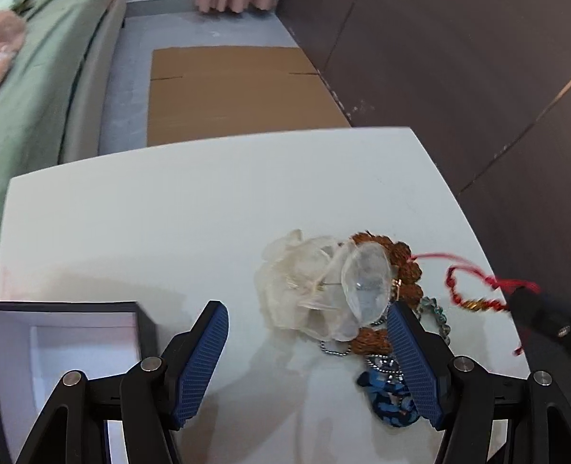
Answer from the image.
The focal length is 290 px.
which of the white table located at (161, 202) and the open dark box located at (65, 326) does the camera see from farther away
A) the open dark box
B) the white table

B

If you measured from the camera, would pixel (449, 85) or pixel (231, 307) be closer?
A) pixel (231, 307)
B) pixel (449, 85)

A

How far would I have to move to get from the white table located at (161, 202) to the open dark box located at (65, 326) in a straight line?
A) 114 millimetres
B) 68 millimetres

A

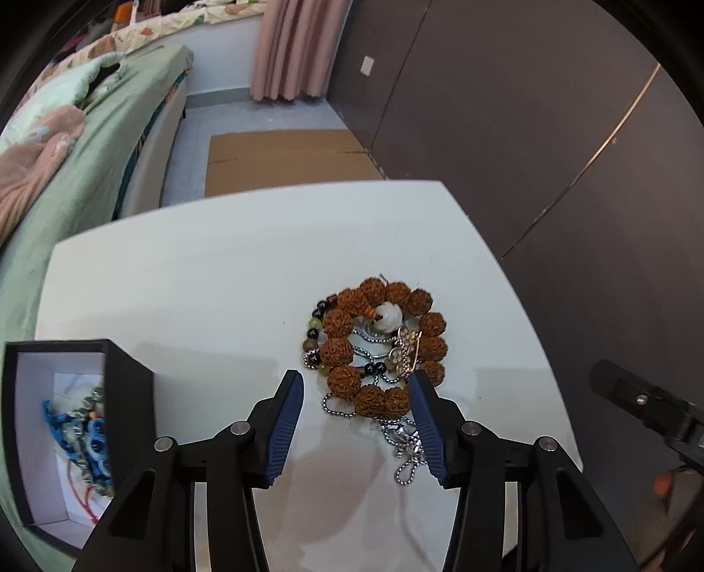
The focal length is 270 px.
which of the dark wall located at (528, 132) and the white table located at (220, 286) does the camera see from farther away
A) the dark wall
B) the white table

A

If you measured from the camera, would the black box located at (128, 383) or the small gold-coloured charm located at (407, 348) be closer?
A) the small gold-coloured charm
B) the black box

B

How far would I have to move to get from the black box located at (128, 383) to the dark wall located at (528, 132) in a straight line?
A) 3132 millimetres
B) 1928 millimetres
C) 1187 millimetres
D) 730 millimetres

D

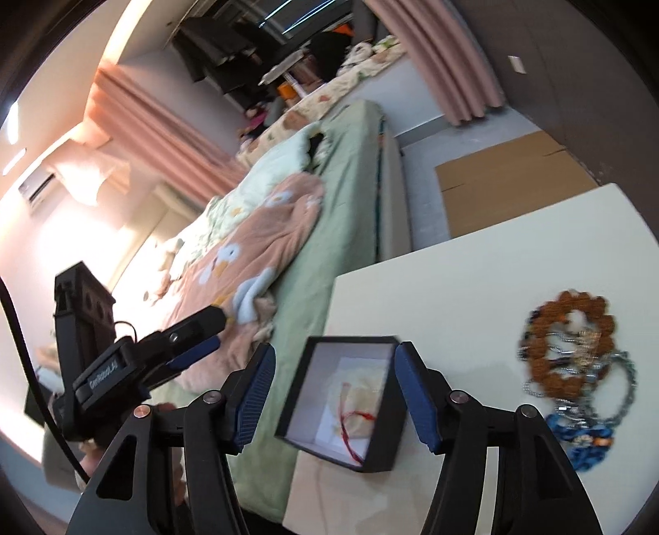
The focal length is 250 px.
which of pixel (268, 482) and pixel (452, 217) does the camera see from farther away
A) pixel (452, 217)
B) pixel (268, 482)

A

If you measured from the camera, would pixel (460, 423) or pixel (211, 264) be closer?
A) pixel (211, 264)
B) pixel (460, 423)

B

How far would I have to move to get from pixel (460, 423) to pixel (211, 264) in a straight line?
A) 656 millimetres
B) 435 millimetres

A

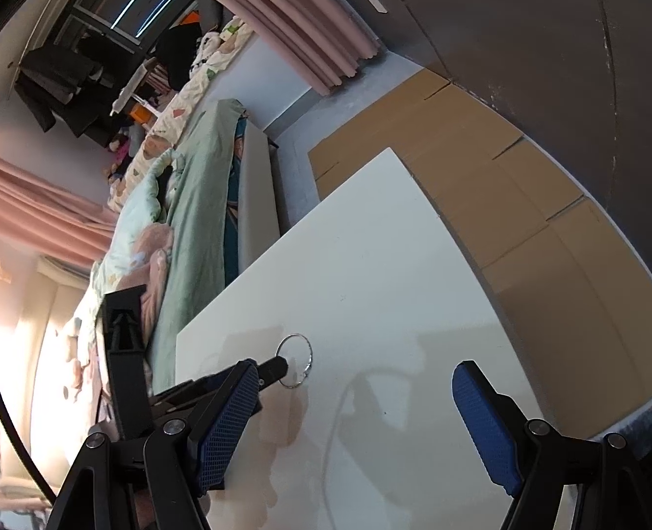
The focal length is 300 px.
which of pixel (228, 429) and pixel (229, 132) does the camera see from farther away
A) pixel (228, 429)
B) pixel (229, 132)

B

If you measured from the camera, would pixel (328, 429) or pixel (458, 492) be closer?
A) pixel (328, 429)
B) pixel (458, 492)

B

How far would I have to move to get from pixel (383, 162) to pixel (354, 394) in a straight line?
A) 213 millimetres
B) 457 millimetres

A

